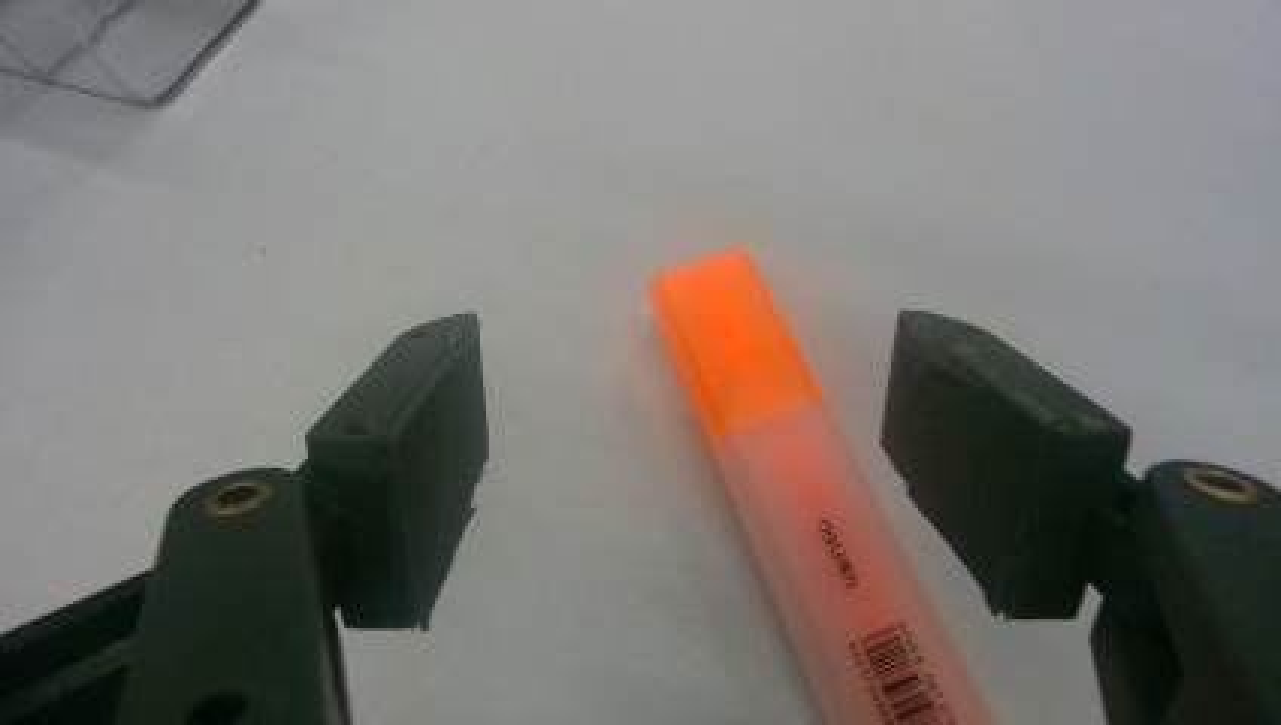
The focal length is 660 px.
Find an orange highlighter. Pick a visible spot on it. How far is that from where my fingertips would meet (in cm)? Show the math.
Where the fingertips would meet: pixel (691, 400), depth ~ 11.2 cm
Orange highlighter: pixel (886, 672), depth ~ 10.7 cm
Ahead = object depth - fingertip depth = 10.7 - 11.2 = -0.5 cm
Right of the fingertips ~ 3.2 cm
Down from the fingertips ~ 4.4 cm
Distance = sqrt(ahead**2 + right**2 + down**2) = sqrt((-0.5)**2 + 3.2**2 + 4.4**2) = 5.5 cm
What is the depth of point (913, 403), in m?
0.094
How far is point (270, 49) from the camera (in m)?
0.208
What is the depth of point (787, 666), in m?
0.121
